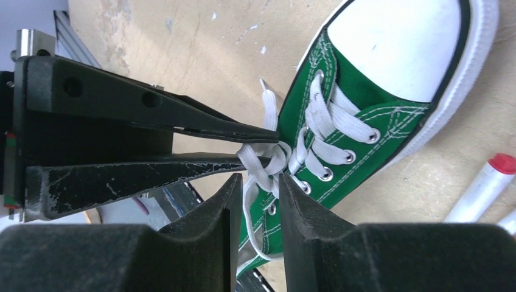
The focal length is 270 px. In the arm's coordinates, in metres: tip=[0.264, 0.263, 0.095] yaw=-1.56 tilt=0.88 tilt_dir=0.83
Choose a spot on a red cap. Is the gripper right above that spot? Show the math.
Red cap: at (502, 162)
Where the gripper would land: (289, 163)
Error right in the image: about 0.101 m
Error up in the image: about 0.013 m
Image right, in the arm's axes = (cos(yaw), sin(yaw)) = (cos(-1.56), sin(-1.56)) = (0.011, -1.000)
Image up, in the arm's axes = (-sin(yaw), cos(yaw)) = (1.000, 0.011)
Move = error right * image right + error up * image up = 0.101 * (0.011, -1.000) + 0.013 * (1.000, 0.011) = (0.014, -0.101) m
Target = tip + move = (0.264, 0.263) + (0.014, -0.101) = (0.278, 0.162) m
Distance to move = sqrt(0.014^2 + (-0.101)^2) = 0.102 m
Lined up (within 0.02 m)? 0.102 >= 0.02, so no
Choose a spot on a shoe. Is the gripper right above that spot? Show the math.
Shoe: at (391, 64)
Where the gripper would land: (289, 163)
Error right in the image: about 0.050 m
Error up in the image: about 0.061 m
Image right, in the arm's axes = (cos(yaw), sin(yaw)) = (cos(-1.56), sin(-1.56)) = (0.011, -1.000)
Image up, in the arm's axes = (-sin(yaw), cos(yaw)) = (1.000, 0.011)
Move = error right * image right + error up * image up = 0.050 * (0.011, -1.000) + 0.061 * (1.000, 0.011) = (0.062, -0.049) m
Target = tip + move = (0.264, 0.263) + (0.062, -0.049) = (0.326, 0.214) m
Distance to move = sqrt(0.062^2 + (-0.049)^2) = 0.079 m
Lined up (within 0.02 m)? 0.079 >= 0.02, so no
